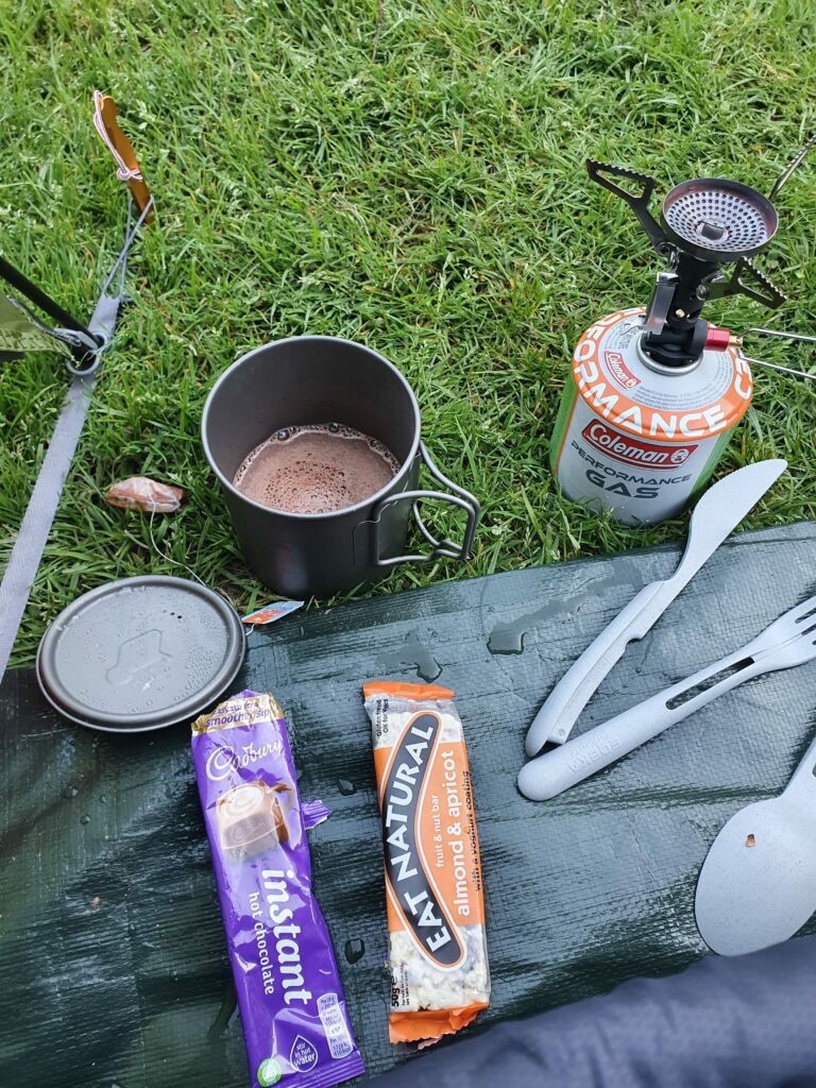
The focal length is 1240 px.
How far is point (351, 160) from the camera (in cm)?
76.1
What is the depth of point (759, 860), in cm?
51.6
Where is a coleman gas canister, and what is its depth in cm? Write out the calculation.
Pixel: (642, 421)
Opposite edges: (577, 502), (714, 336)
Apparent span = √((714 − 577)² + (502 − 336)²) = 215 px
Actual span ≈ 9.9 cm
Distance = focal length × actual span ÷ apparent span = 1240 × 9.9 ÷ 215 = 57.1 cm
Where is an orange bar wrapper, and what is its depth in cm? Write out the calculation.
Pixel: (427, 861)
Opposite edges: (414, 684), (441, 1034)
Apparent span = √((441 − 414)² + (1034 − 684)²) = 351 px
Actual span ≈ 14.4 cm
Distance = focal length × actual span ÷ apparent span = 1240 × 14.4 ÷ 351 = 50.9 cm
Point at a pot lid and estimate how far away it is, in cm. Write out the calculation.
Pixel: (139, 652)
Opposite edges: (37, 677), (241, 631)
Apparent span = √((241 − 37)² + (677 − 631)²) = 209 px
Actual span ≈ 9.4 cm
Distance = focal length × actual span ÷ apparent span = 1240 × 9.4 ÷ 209 = 55.8 cm
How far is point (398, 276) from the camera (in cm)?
71.8
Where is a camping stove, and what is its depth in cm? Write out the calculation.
Pixel: (665, 356)
Opposite edges: (616, 515), (720, 180)
Apparent span = √((720 − 616)² + (515 − 180)²) = 351 px
Actual span ≈ 16.0 cm
Distance = focal length × actual span ÷ apparent span = 1240 × 16.0 ÷ 351 = 56.5 cm
